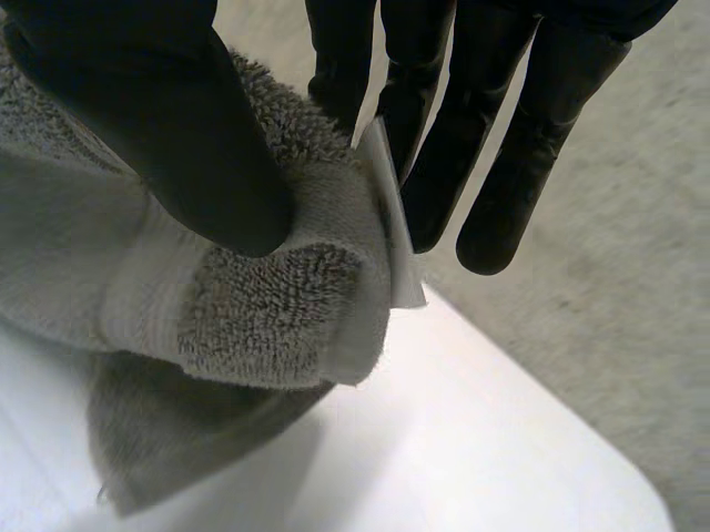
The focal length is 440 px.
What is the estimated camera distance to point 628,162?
1.755 ft

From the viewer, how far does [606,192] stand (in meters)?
0.55

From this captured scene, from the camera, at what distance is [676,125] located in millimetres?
509

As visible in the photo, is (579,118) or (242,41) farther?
(242,41)

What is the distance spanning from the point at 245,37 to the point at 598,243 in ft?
2.16

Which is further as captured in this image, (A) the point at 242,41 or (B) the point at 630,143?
(A) the point at 242,41

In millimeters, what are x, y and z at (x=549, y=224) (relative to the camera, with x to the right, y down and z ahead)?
(266, -51, 585)

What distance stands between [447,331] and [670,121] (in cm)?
36.7

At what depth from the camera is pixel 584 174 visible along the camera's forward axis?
0.56 m

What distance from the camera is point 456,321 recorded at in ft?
2.04

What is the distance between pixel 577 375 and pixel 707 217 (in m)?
0.25

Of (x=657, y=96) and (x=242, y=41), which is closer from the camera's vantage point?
(x=657, y=96)

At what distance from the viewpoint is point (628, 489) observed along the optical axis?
505mm

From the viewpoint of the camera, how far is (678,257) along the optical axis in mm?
525

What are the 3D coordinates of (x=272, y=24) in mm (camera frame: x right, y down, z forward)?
(-134, -403, 736)

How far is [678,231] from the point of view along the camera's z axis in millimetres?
522

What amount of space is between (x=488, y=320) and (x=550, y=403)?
0.14m

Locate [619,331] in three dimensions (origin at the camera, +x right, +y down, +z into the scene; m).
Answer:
(0.349, 0.091, 0.564)

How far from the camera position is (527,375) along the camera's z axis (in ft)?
2.00

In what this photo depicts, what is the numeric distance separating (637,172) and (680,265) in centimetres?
12.4

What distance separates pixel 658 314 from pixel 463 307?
0.24 metres
